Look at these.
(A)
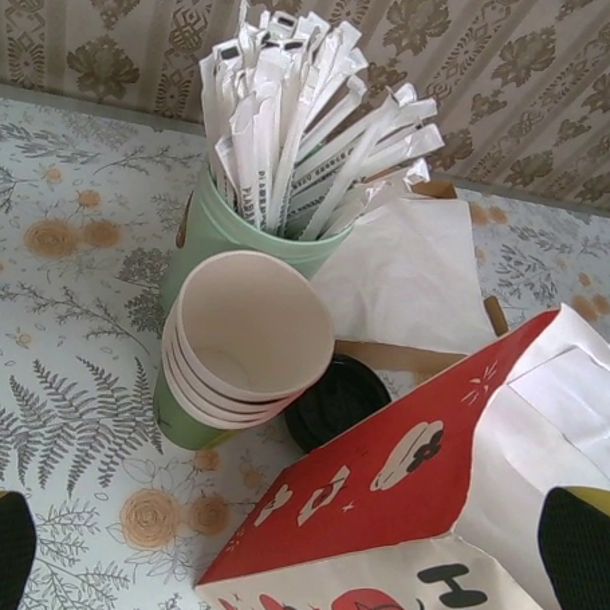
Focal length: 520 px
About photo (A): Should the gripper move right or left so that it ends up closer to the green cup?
left
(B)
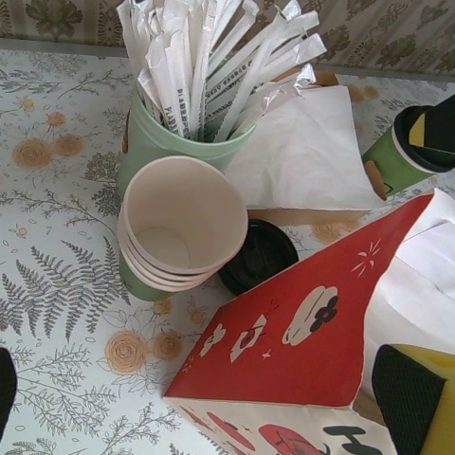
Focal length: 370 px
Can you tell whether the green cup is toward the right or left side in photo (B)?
right
